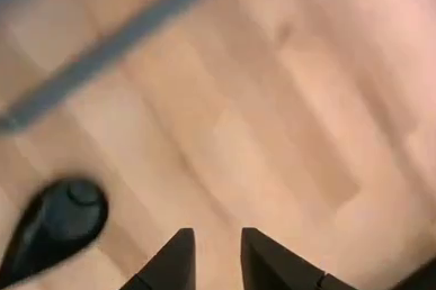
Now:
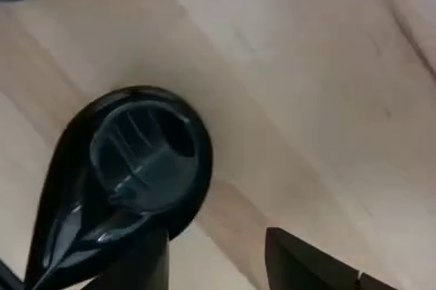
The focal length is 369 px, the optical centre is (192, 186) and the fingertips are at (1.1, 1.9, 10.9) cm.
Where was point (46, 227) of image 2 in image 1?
[15, 251]
